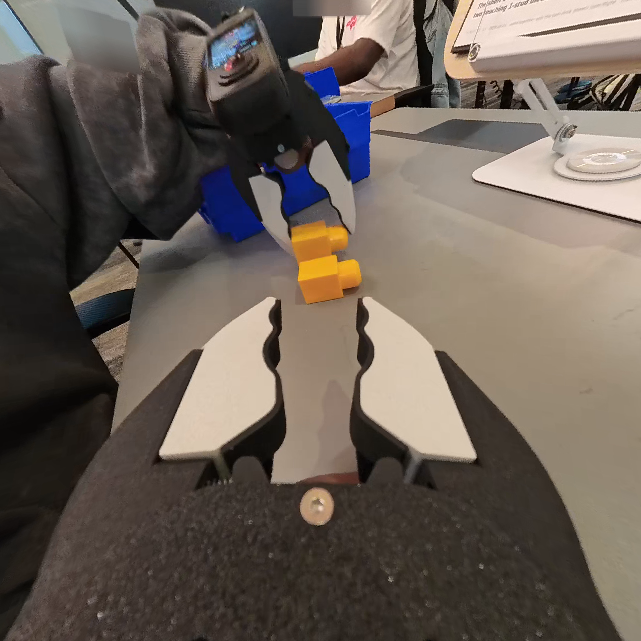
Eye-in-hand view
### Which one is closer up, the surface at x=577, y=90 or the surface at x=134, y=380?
The surface at x=134, y=380, by the look of it.

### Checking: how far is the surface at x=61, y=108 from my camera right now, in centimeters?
About 26.8 centimeters.

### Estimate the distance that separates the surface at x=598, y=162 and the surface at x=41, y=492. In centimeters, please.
About 62.0 centimeters, straight-line.

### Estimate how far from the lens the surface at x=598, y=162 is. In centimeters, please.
30.1 centimeters from the camera.

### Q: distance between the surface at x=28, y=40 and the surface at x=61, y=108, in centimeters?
523.9 centimeters

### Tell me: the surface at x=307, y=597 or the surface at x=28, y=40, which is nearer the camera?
the surface at x=307, y=597

